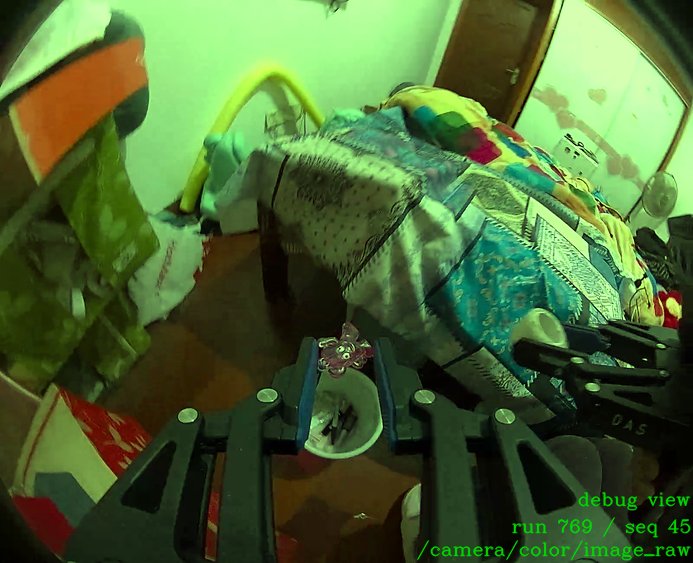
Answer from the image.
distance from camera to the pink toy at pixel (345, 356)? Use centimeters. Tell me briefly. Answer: Roughly 11.8 centimeters from the viewpoint.
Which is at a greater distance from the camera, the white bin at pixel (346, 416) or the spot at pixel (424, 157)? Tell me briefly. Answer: My answer is the white bin at pixel (346, 416).
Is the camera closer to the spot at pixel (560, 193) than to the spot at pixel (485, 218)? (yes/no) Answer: No.
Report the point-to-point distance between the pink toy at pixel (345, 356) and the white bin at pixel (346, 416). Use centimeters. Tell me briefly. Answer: Around 53.1 centimeters.
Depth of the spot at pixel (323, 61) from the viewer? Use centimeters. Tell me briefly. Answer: Somewhere near 99.2 centimeters.
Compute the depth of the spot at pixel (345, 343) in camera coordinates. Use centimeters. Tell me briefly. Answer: Roughly 12.3 centimeters.
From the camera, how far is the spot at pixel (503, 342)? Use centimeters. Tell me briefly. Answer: 34.5 centimeters from the camera.
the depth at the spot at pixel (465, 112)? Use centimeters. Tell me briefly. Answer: It's roughly 70.8 centimeters from the lens.
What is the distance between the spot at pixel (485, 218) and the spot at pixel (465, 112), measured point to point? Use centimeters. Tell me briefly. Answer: Around 57.1 centimeters.
